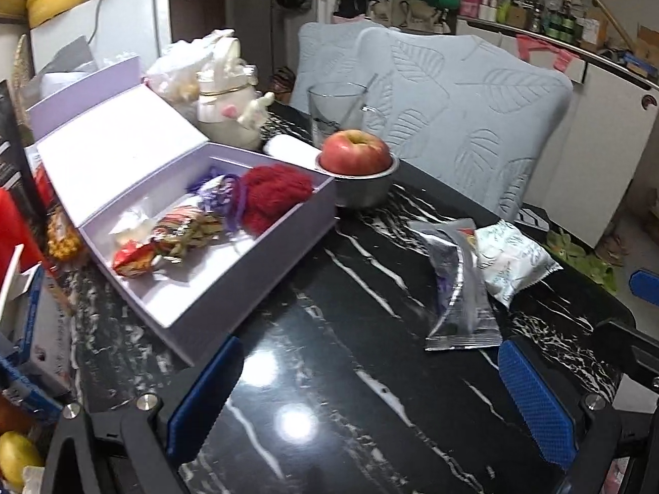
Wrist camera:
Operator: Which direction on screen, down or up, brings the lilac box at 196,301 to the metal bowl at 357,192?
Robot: Up.
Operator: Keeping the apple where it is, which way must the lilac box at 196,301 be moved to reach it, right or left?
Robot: Right.
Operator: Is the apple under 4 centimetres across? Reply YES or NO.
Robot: NO.
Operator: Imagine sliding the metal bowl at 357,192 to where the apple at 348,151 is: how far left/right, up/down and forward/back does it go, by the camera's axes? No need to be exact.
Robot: 1 centimetre to the left, 4 centimetres up, 2 centimetres back.
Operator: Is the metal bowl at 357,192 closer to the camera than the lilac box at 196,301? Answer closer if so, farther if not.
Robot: Farther.
